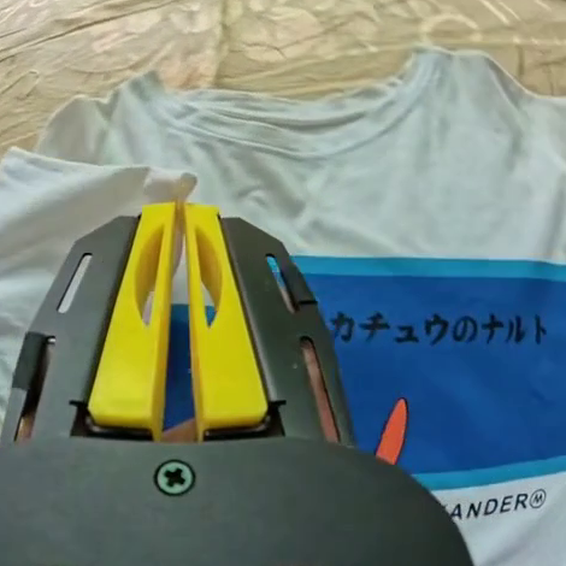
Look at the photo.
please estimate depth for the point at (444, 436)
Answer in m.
About 0.197 metres from the camera.

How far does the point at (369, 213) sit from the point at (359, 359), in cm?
It's about 9.4 centimetres.

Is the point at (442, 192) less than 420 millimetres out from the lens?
Yes.

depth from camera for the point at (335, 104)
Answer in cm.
I'd estimate 24.4 centimetres.

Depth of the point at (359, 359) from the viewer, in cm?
The depth is 20.9 centimetres.

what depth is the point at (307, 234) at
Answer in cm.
Depth: 22.6 centimetres.

